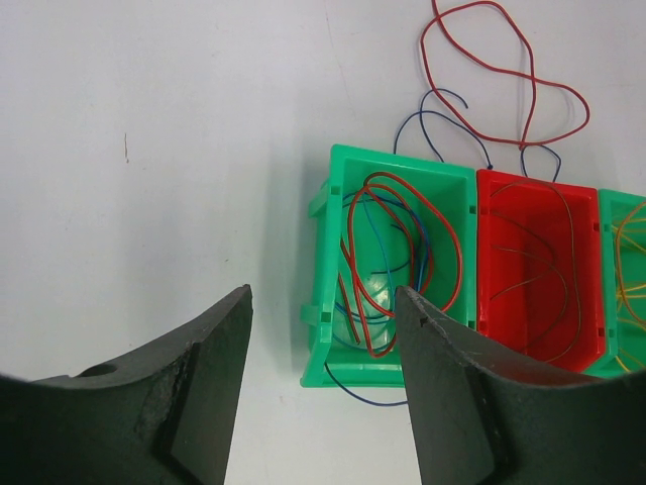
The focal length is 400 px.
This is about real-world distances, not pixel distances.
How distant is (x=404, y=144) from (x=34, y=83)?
32.2 cm

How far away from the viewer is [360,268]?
0.359 meters

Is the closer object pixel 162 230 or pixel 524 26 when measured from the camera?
pixel 162 230

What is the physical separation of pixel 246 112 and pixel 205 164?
61mm

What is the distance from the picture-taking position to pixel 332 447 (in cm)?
33.4

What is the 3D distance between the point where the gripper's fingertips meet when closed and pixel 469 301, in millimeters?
186

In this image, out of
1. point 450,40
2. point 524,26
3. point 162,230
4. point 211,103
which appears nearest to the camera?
point 162,230

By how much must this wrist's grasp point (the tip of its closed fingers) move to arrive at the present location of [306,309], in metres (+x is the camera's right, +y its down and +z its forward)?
(-0.014, 0.034, 0.170)

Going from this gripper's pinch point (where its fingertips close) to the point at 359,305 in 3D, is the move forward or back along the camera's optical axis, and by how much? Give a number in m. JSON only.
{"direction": "forward", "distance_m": 0.135}

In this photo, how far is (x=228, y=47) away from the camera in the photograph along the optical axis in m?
0.358

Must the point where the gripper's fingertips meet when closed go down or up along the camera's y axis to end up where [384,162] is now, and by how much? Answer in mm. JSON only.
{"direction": "up", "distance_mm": 80}

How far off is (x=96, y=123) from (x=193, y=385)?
1.027 ft

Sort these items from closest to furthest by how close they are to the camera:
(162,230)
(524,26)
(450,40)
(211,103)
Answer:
(162,230) → (211,103) → (450,40) → (524,26)

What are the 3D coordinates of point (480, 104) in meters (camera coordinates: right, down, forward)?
(0.165, -0.151, 0.420)

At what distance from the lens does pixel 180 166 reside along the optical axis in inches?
13.11

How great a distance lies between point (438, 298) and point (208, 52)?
296 millimetres

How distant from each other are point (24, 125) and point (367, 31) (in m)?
0.318

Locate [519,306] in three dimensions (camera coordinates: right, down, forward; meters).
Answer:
(0.192, 0.061, 0.390)

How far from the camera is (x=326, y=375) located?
29.7 cm

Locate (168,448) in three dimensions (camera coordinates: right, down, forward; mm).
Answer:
(-29, 37, 72)

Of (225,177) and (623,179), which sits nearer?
(225,177)

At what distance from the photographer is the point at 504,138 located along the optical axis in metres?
0.421

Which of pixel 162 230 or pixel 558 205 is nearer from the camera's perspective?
pixel 162 230

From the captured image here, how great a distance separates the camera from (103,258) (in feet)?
1.014

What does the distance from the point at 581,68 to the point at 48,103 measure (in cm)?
55.6

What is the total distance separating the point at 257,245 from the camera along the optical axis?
34.1 centimetres

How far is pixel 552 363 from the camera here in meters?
0.358
